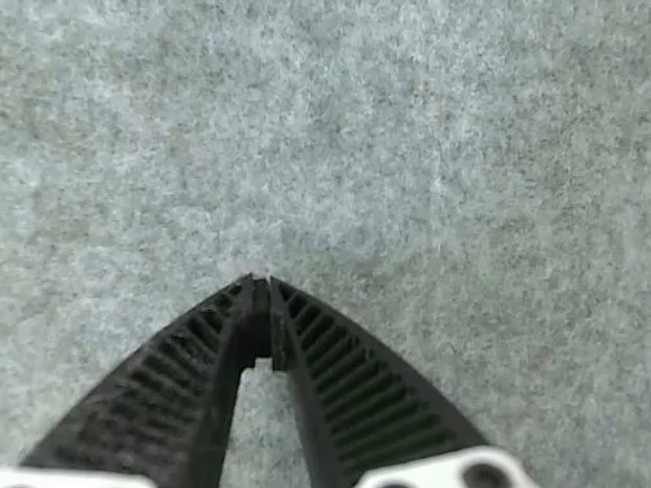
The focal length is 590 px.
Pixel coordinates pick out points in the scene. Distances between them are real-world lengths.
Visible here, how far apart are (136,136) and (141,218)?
0.077ft

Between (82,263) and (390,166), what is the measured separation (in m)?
0.093

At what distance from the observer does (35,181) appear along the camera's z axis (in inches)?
6.59

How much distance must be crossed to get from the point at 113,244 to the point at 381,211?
77mm

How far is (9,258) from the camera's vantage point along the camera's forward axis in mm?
168

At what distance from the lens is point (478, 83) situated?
0.169 m

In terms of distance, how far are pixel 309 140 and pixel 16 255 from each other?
0.090 m

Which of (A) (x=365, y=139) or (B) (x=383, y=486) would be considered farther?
(A) (x=365, y=139)

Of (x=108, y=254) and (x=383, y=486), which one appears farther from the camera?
(x=108, y=254)

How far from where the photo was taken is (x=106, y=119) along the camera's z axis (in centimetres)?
16.7

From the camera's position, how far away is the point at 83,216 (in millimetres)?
168

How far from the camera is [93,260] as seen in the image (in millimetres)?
168

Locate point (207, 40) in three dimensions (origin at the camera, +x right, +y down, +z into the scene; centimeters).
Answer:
(-3.4, -5.9, 16.7)

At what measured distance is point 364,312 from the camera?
0.562ft

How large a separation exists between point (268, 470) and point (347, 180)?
8.6 centimetres

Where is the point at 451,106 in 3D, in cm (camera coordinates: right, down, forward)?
(3.6, -4.0, 16.9)

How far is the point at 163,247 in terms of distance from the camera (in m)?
0.168

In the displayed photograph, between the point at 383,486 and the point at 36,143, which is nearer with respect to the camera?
the point at 383,486

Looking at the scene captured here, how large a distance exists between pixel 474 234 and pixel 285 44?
0.078 meters

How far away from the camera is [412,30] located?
0.168 meters

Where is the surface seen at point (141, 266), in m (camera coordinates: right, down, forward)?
(-0.053, 0.006, 0.168)
